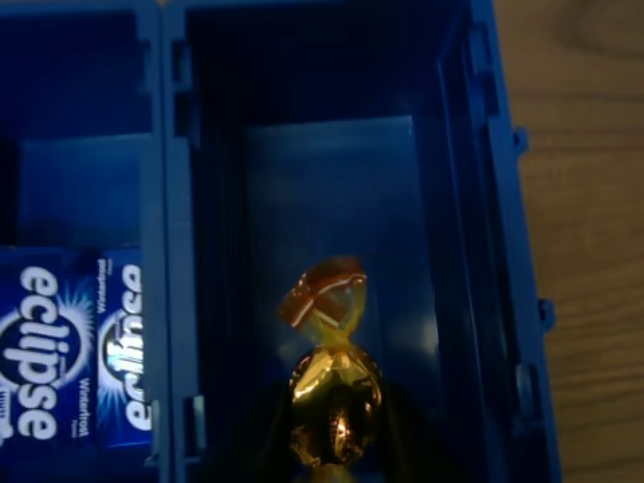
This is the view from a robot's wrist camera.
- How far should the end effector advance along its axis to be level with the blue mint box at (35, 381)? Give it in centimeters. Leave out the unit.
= 4.0
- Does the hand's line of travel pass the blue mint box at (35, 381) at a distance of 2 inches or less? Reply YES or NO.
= NO
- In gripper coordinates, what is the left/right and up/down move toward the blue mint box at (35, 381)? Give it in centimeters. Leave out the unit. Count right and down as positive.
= -11.2, 4.4
